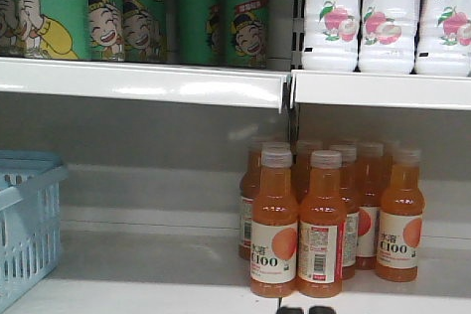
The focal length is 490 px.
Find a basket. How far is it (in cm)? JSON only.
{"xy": [27, 223], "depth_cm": 61.9}
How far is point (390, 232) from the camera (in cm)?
72.1
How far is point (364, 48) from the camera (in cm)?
55.3
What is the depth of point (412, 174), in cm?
70.6
